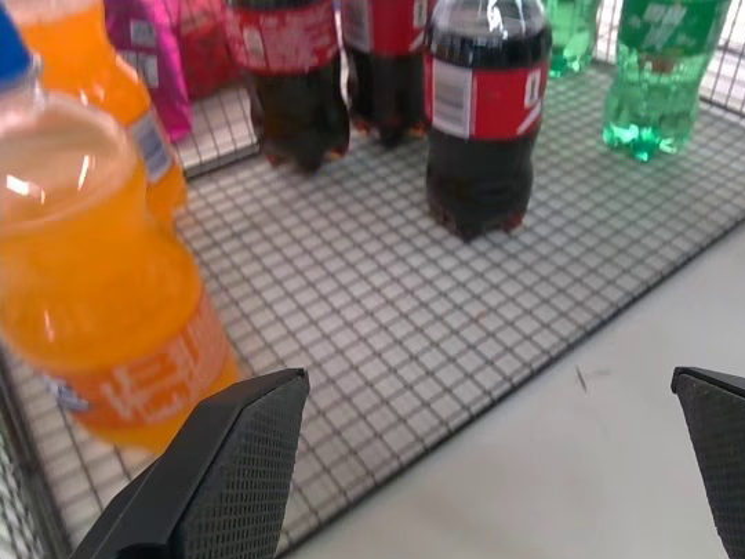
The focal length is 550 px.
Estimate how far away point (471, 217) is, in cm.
30.0
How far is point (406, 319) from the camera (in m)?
0.27
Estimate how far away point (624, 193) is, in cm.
34.6
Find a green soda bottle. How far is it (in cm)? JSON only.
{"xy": [669, 37], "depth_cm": 31.5}
